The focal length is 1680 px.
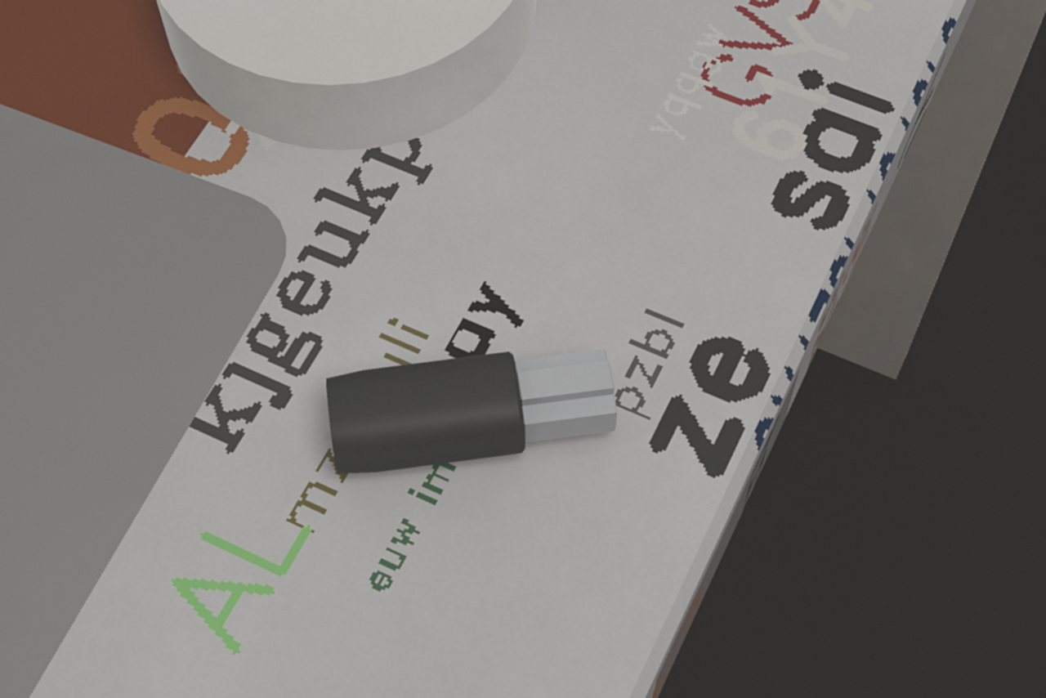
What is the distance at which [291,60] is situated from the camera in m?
0.289

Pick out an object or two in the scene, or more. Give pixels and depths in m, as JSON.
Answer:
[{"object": "plug", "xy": [465, 409], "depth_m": 0.262}]

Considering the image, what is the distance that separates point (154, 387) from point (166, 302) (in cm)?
1.6

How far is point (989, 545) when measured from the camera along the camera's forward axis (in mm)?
916

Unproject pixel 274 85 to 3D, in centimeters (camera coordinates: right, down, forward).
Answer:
(-4.3, -4.5, 28.9)

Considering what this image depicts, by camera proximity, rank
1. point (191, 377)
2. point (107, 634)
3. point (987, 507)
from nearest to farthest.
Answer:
point (107, 634)
point (191, 377)
point (987, 507)

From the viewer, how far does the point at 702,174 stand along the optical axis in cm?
30.0

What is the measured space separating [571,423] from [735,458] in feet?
0.092

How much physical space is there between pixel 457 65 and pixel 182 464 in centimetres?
8.4

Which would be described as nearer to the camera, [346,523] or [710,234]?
[346,523]

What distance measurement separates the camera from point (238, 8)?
295 mm

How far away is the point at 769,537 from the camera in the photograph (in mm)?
919

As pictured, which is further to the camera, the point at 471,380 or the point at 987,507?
the point at 987,507

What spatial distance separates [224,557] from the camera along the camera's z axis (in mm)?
265

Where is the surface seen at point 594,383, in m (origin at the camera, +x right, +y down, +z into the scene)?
(0.011, 0.005, 0.266)

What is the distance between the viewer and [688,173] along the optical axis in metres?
0.300

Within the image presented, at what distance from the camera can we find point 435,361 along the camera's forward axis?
0.268m
